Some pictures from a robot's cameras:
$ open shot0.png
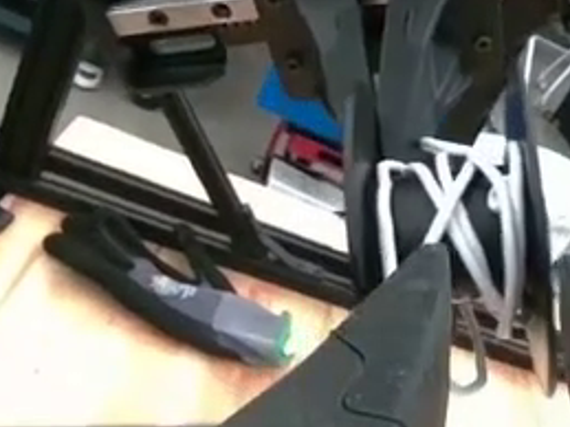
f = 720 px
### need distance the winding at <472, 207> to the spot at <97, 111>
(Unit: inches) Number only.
94.1

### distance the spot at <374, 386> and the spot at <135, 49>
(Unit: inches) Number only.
7.9

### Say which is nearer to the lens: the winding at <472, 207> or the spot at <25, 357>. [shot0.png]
winding at <472, 207>

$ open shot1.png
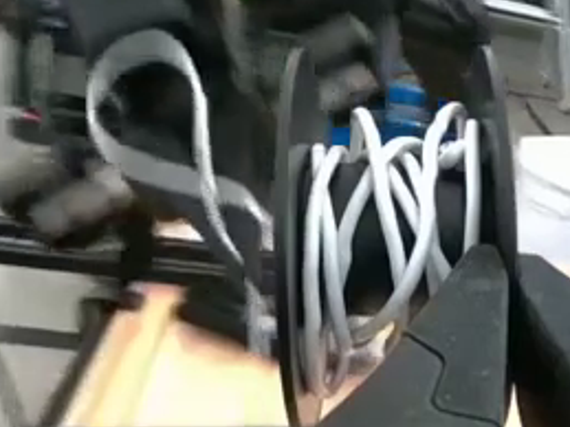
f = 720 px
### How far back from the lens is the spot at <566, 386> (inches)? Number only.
2.8

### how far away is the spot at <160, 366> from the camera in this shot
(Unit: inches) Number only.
28.8

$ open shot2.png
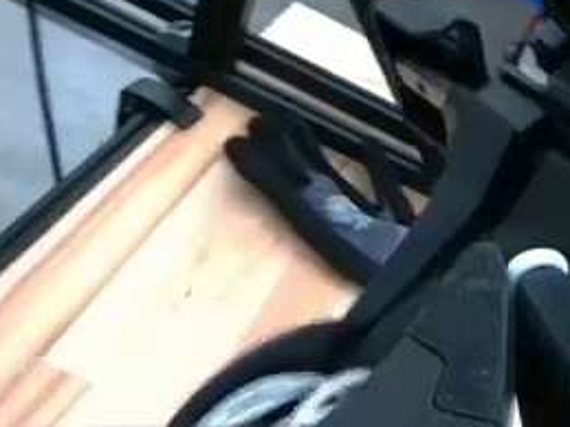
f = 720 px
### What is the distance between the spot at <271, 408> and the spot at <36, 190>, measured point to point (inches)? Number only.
54.9

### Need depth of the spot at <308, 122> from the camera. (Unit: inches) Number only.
23.7

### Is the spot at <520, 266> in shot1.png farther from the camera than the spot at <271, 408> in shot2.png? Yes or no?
no

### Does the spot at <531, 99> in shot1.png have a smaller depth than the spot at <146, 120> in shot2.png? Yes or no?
no

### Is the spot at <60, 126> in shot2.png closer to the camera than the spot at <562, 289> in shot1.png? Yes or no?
no

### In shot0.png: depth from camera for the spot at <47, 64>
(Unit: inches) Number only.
25.0

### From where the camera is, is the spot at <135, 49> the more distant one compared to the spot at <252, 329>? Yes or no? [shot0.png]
no

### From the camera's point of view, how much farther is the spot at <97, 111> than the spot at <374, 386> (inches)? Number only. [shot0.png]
93.0

